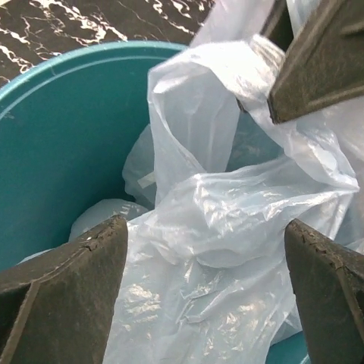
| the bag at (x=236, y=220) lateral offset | 1.4 cm to the right |
